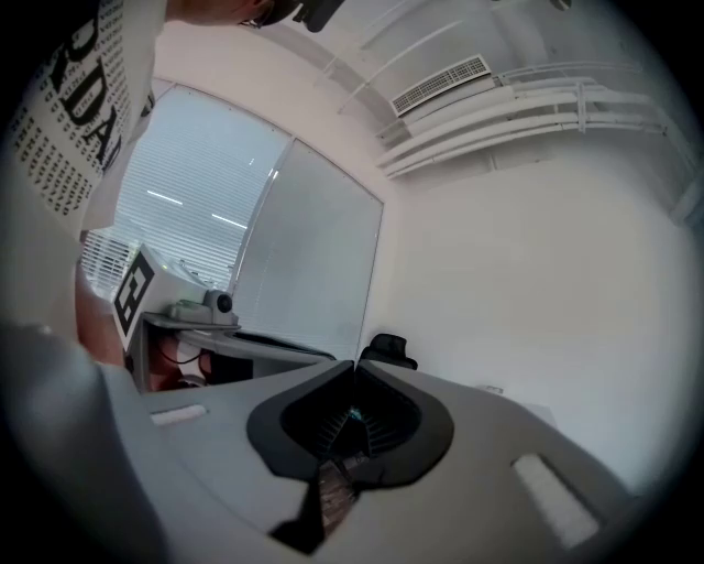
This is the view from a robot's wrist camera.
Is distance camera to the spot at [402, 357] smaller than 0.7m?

no

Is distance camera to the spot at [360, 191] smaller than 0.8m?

no

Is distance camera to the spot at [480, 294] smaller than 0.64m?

no

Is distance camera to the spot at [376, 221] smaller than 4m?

yes

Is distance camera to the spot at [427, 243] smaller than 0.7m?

no

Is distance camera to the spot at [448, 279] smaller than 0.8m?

no

